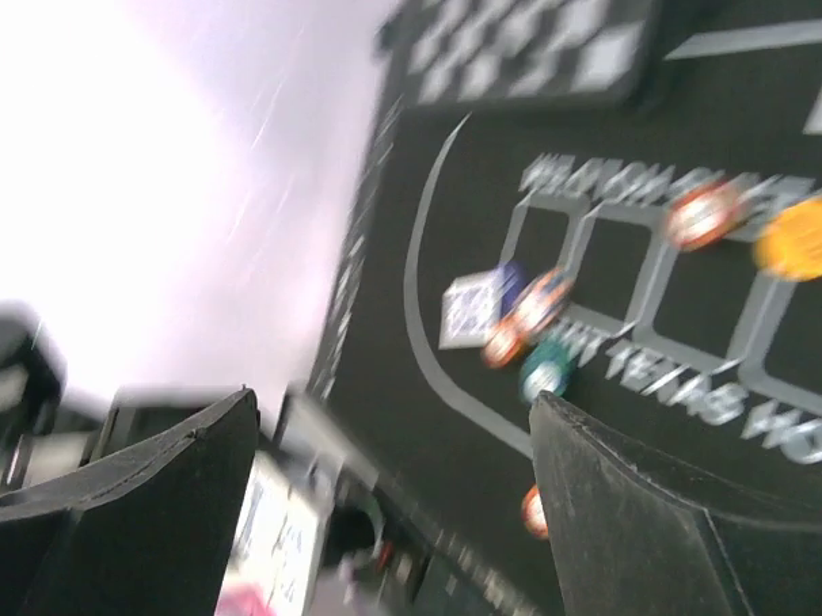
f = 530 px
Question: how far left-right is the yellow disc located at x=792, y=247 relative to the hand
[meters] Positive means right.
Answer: 0.25

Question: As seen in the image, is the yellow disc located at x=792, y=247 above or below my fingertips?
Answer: above

